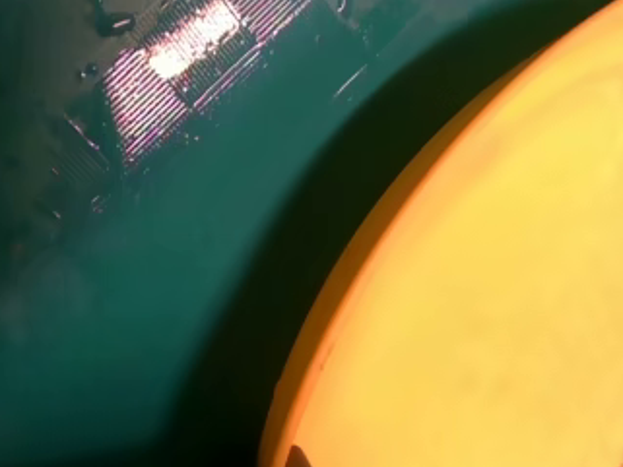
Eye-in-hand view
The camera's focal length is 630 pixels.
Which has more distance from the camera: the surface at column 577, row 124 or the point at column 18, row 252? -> the surface at column 577, row 124
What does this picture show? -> A close-up of a large, round-edged yellow-orange object casting a dark shadow on a shiny dark green surface, with a bright ridged glare at the upper left.
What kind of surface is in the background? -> A glossy, dark green surface
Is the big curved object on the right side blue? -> No, the big curved object on the right is yellow-orange.
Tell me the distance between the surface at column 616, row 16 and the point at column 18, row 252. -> 0.098 m
